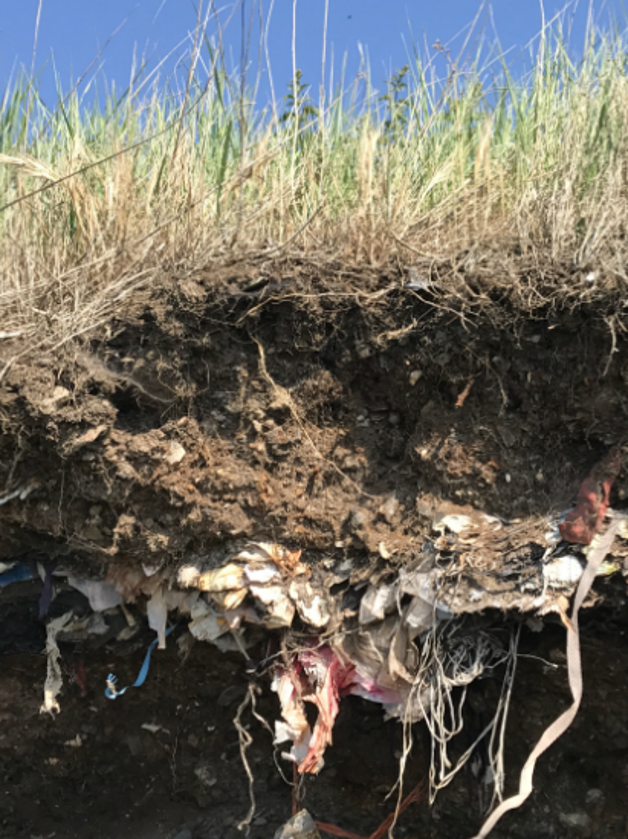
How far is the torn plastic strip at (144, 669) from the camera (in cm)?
248.8
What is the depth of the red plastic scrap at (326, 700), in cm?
228.1
